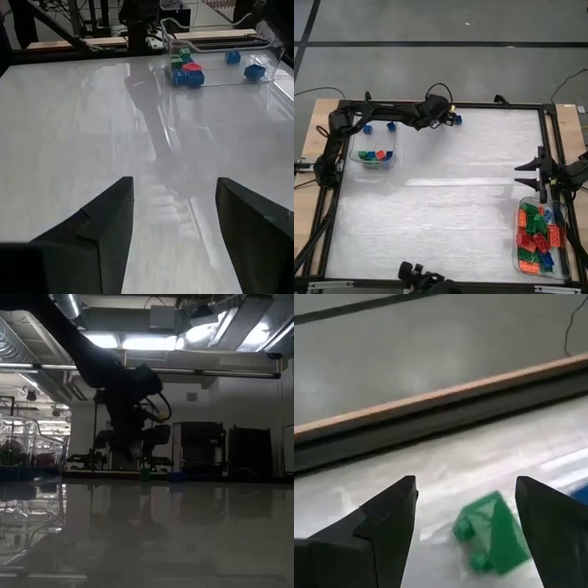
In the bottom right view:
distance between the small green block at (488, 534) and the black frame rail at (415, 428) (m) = 0.073
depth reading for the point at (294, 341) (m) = 1.074
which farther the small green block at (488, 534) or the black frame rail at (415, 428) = black frame rail
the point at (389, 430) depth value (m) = 0.156
